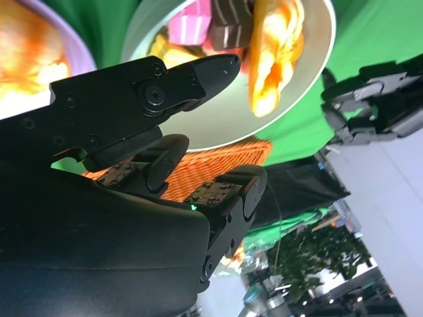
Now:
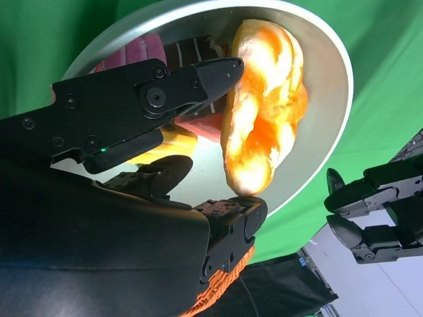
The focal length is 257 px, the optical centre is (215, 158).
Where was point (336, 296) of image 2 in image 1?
[349, 193]
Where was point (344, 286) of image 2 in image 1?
[361, 189]
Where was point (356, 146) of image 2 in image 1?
[370, 55]
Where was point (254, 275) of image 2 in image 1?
[277, 176]
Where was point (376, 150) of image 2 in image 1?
[392, 57]
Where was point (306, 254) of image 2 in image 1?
[325, 159]
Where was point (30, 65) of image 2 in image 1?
[105, 19]
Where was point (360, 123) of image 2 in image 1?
[374, 33]
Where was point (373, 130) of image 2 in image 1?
[388, 38]
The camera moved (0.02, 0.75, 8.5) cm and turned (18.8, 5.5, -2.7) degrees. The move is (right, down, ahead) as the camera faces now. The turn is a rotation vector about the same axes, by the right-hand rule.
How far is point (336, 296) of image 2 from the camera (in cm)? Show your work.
Same point in image 1: (349, 193)
Lens distortion: small
Corrected for the turn = (349, 193) rotated by (-18.8, -5.5, 2.7) degrees = (327, 289)
Parallax in x = 327 - 336 = -9 px, too small to triangulate
Depth by eye ≈ 102.9 cm
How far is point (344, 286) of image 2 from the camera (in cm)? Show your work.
Same point in image 1: (361, 189)
Lens distortion: small
Corrected for the turn = (361, 189) rotated by (-18.8, -5.5, 2.7) degrees = (339, 284)
Parallax in x = 339 - 344 = -5 px, too small to triangulate
Depth by eye ≈ 226.2 cm
